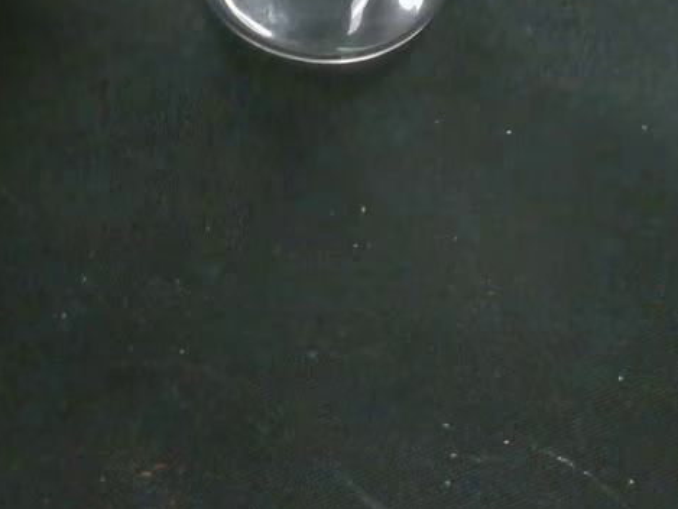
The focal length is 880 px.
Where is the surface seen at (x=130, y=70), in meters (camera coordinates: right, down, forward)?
(-0.049, -0.044, 0.210)

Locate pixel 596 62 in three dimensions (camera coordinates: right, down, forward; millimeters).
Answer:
(63, -47, 217)

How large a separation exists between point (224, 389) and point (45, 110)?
0.260ft

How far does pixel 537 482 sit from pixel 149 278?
90 millimetres

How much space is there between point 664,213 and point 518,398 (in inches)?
2.25

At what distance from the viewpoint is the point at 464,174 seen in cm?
20.3

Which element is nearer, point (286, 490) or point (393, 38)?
point (286, 490)

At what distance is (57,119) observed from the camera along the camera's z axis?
0.670 ft

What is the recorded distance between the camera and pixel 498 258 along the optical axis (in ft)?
0.640

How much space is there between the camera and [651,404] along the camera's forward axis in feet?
0.603

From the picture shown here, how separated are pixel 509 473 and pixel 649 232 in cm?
6.5

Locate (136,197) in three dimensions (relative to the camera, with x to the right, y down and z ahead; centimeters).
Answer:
(-4.5, -1.3, 19.7)

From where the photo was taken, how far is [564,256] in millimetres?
196

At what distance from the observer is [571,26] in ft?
0.726

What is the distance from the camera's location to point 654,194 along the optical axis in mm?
203

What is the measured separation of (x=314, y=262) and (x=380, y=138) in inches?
1.39

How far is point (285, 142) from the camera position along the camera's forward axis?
20.4cm

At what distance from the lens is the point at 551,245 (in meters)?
0.197

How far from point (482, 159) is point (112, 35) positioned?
0.307 ft
